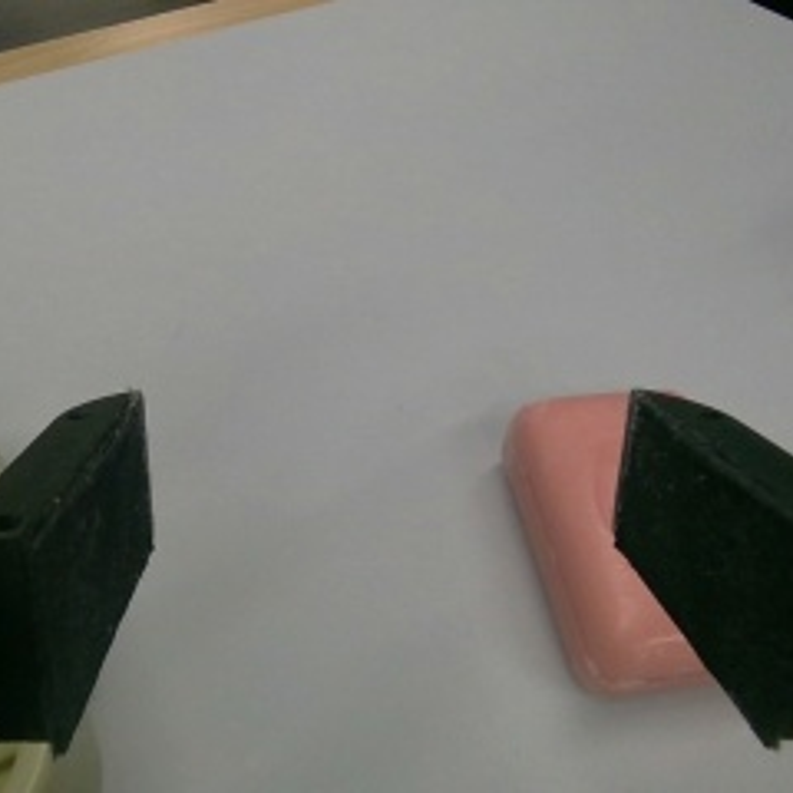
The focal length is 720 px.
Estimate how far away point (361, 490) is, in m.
0.211
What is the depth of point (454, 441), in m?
0.223
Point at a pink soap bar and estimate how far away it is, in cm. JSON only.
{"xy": [629, 652], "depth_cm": 16.0}
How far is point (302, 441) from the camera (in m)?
0.222
